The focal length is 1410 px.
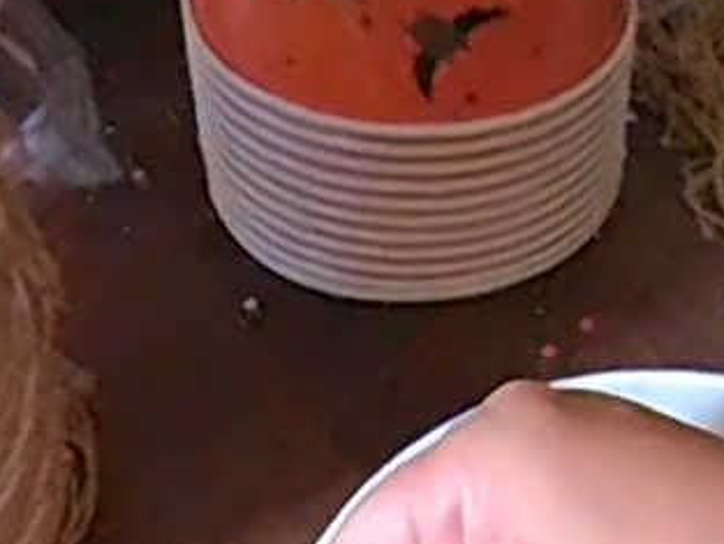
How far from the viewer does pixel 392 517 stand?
0.261 meters

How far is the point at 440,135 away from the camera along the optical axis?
0.468m

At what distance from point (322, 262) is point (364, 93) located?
84 millimetres

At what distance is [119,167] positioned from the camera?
57.5 cm

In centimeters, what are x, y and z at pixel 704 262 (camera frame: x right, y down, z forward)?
(13.4, -0.4, 54.0)

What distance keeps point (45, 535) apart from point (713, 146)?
30.0 centimetres

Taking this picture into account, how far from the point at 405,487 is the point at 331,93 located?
9.01 inches

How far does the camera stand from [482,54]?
450 mm

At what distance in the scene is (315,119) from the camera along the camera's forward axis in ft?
1.568

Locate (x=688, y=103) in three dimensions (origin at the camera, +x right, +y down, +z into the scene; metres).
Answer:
(0.138, -0.071, 0.584)

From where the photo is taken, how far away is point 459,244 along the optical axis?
504mm

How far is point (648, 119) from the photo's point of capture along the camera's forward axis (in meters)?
0.589

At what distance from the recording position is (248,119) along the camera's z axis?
49.9cm

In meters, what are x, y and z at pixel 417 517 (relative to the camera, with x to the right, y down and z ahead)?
(0.010, 0.044, 0.257)

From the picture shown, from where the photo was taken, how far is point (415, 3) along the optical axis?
43.4 centimetres
